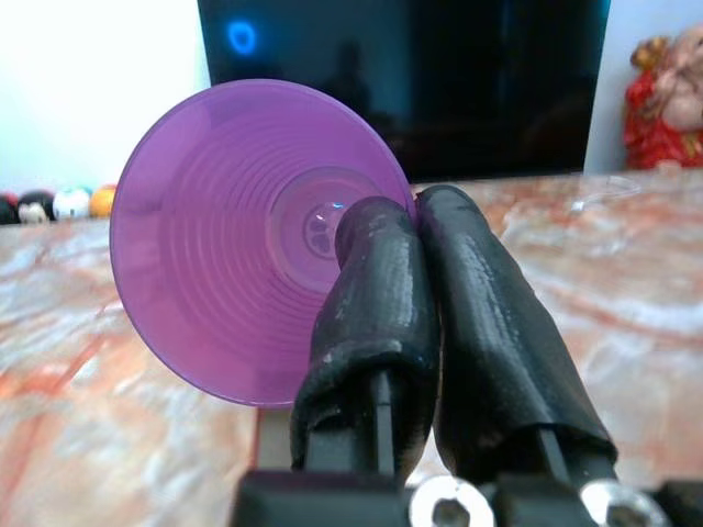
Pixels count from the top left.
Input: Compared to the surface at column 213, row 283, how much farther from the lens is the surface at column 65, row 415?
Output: 203 millimetres
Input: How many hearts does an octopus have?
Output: An octopus has three hearts.
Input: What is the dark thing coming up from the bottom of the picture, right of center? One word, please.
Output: Gripper
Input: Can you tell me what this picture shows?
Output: A black robotic gripper holds a purple plastic cup over a marbled surface, with a dark screen, a few small round figures and a red-clothed figurine in the background.
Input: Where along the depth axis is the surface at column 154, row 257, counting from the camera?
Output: 121 millimetres
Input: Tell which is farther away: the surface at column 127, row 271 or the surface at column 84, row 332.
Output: The surface at column 84, row 332
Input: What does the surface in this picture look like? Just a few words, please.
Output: Glossy, orange and white marbled surface
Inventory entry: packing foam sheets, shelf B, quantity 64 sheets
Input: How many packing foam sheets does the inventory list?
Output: The inventory lists 64 packing foam sheets.
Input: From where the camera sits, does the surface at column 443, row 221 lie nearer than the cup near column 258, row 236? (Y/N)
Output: Y
